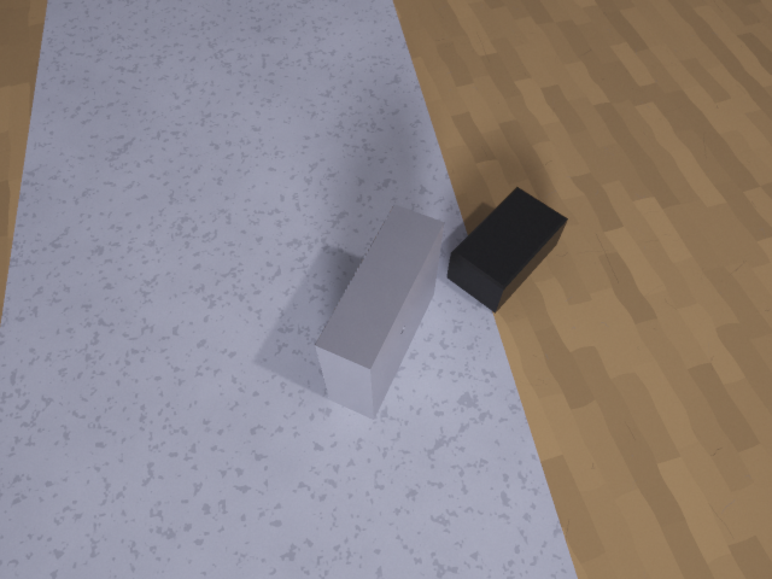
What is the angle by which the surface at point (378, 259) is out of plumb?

~90°.

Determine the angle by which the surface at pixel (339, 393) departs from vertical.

~0°.

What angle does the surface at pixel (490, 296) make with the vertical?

~0°.

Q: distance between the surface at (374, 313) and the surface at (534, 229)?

~106 mm.

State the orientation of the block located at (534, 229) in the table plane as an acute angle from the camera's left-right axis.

~48°.

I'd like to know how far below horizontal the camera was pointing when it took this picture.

~61°.

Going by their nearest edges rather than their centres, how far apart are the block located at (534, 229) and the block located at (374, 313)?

~11 mm.

